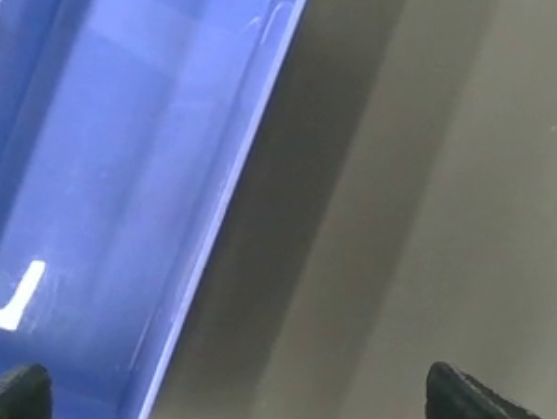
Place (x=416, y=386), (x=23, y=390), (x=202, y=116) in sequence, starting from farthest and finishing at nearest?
1. (x=202, y=116)
2. (x=416, y=386)
3. (x=23, y=390)

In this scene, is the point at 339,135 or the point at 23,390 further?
the point at 339,135

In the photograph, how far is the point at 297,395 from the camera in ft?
0.80

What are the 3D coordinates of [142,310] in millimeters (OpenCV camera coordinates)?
(-49, 36, 259)

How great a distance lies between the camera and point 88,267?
25.7 cm

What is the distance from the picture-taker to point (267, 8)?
261mm

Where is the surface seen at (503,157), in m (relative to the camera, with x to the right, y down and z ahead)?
(0.073, -0.017, 0.243)

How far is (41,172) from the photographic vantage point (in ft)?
0.84

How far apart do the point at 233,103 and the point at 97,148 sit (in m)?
0.05

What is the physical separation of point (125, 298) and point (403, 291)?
3.84 inches

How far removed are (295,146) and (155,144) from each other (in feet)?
0.16

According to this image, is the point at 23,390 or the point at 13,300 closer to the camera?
the point at 23,390

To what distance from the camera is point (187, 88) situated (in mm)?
259

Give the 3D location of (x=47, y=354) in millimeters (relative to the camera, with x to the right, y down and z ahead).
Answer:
(-82, 51, 253)

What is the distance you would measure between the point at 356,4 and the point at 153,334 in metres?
0.13

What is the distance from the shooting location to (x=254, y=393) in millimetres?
248

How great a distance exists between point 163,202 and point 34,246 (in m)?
0.05

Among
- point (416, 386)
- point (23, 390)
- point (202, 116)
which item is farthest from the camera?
point (202, 116)

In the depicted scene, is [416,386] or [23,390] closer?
[23,390]

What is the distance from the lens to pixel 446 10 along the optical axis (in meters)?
0.25

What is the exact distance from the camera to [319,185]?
0.836 feet

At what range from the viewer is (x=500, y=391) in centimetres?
23.2

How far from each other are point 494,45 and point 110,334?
164 mm
